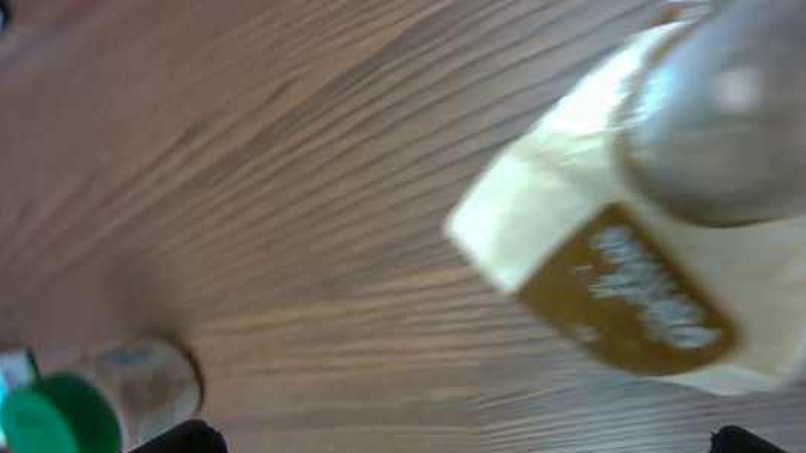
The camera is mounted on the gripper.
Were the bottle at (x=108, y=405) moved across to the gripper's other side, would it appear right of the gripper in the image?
yes

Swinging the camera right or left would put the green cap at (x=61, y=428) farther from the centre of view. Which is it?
right

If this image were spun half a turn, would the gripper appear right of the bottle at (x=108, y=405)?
no

